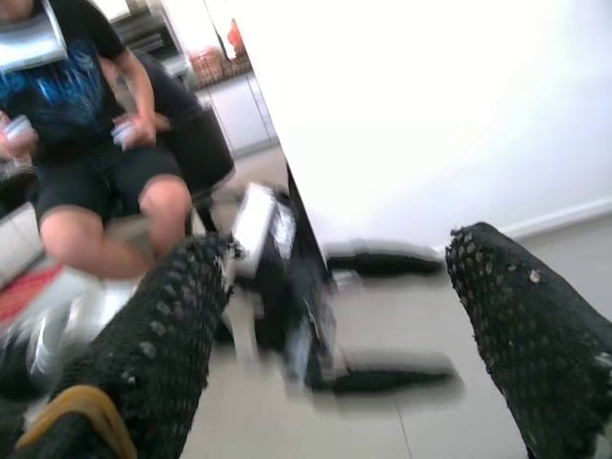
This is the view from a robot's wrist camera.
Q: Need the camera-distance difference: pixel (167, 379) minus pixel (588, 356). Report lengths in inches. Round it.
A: 1 inch
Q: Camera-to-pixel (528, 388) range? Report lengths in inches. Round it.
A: 3 inches
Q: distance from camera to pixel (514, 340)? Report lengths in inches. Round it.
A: 3 inches
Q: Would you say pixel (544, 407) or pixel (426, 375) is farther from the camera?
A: Pixel (426, 375)
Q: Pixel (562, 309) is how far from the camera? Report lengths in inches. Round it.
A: 3 inches
